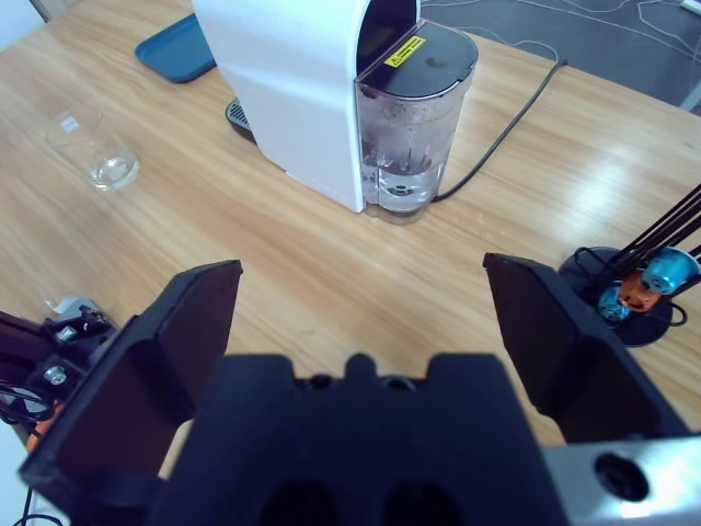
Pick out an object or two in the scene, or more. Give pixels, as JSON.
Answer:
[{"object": "clear water tank", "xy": [414, 132]}]

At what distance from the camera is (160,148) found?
47.6 cm

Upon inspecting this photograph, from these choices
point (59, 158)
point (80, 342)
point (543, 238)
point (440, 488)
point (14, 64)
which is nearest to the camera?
point (440, 488)

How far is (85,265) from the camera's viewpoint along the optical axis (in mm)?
393

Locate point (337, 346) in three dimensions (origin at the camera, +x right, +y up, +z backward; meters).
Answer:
(-0.022, -0.070, -0.331)

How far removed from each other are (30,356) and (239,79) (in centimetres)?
33.3

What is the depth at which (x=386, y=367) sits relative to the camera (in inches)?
12.56

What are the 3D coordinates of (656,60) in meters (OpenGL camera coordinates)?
(1.616, 1.184, -1.687)

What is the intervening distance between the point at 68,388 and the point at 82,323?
63 mm

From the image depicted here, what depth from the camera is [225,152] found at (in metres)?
0.466

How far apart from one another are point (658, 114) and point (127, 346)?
2.164 feet

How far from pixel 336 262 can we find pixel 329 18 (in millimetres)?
221

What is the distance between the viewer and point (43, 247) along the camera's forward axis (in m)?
0.410

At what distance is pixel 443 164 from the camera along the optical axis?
0.344 meters

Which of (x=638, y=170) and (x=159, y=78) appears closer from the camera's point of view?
(x=638, y=170)

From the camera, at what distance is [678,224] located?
0.240 m

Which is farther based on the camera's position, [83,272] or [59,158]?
[59,158]

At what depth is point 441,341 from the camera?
328 mm
